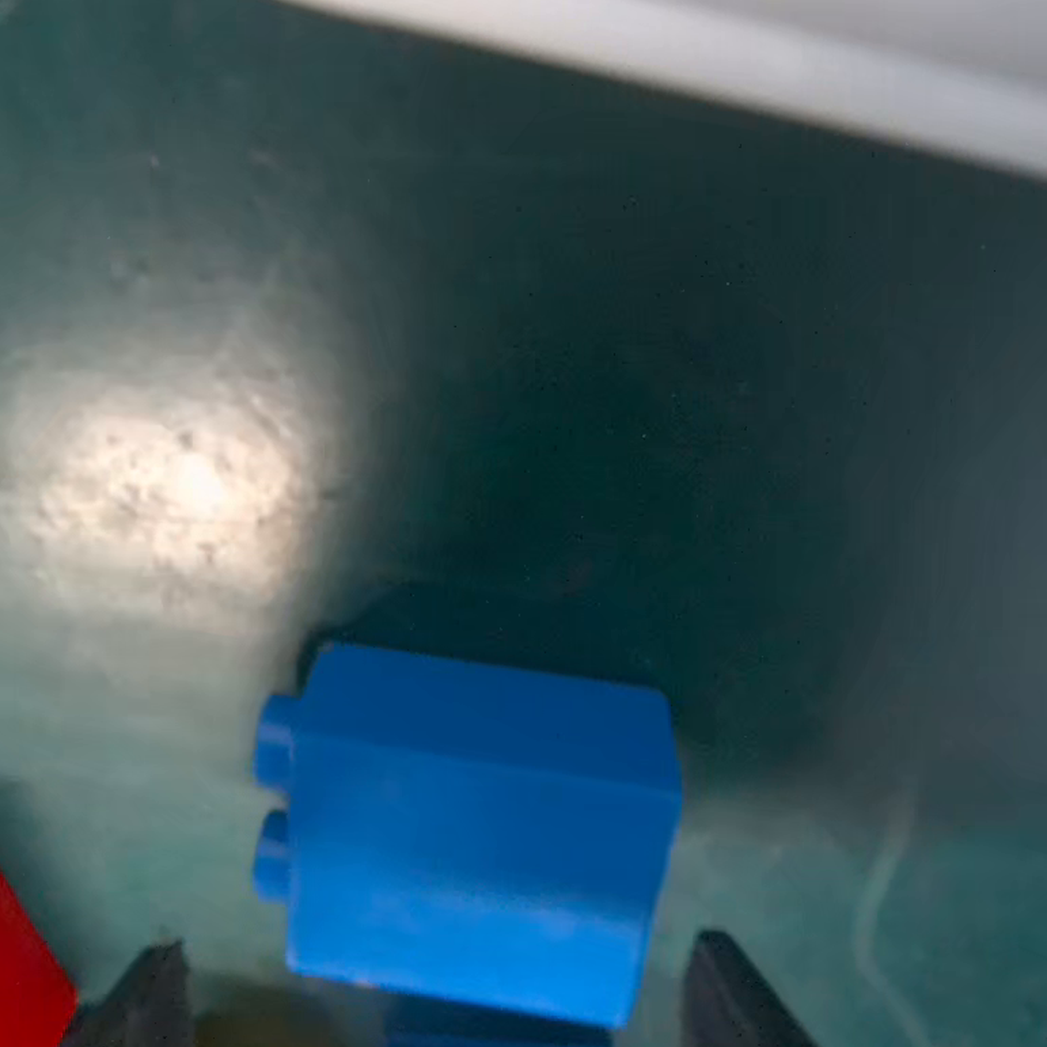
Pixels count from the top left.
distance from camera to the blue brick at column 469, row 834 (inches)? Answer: 3.7 in
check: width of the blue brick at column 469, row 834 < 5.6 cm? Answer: yes
